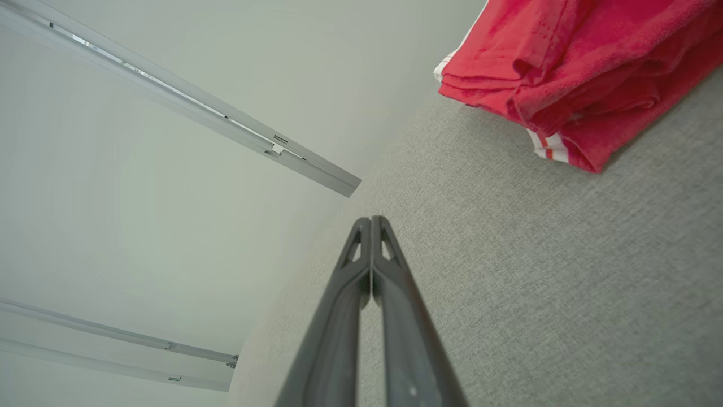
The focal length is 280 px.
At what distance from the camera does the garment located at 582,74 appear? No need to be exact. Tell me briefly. About 4 in from the camera.
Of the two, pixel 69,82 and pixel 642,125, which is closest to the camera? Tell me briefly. Pixel 642,125, I think.
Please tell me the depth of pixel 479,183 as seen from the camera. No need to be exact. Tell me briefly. 9 in or so.
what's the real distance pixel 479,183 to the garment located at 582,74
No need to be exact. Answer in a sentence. I'd say 4 in.
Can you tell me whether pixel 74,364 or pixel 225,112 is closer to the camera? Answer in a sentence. I'd say pixel 225,112.
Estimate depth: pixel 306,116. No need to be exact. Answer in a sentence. The camera is 27 in from pixel 306,116.
